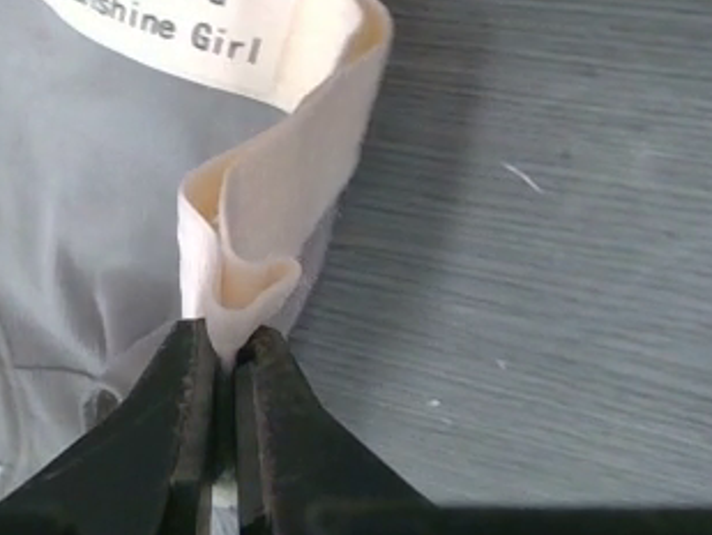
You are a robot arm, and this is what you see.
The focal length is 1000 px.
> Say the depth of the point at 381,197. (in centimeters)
The point at 381,197 sits about 25 cm away.
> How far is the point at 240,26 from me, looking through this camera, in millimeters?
The point at 240,26 sits about 227 mm away.
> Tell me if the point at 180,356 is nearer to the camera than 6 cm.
No.
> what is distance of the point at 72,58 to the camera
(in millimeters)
Roughly 255 mm.
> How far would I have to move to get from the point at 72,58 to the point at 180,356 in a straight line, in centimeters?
Straight line: 16 cm.
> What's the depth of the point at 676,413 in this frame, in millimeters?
Depth: 248 mm.
